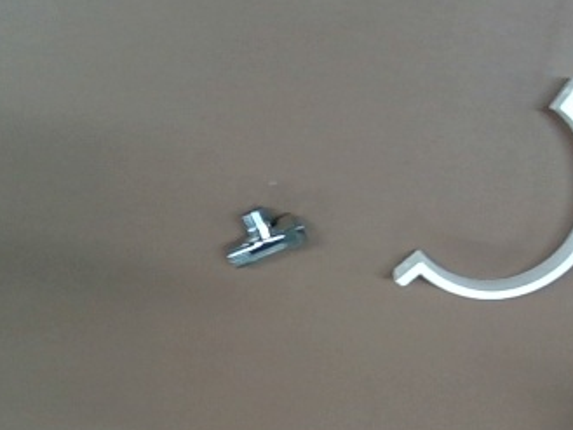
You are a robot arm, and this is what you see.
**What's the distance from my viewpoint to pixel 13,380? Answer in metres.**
0.563

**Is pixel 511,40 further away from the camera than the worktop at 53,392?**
no

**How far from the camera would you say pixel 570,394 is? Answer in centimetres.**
53.0

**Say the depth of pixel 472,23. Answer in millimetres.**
481

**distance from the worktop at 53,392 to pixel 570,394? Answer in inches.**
16.9

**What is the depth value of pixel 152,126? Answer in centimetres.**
51.3

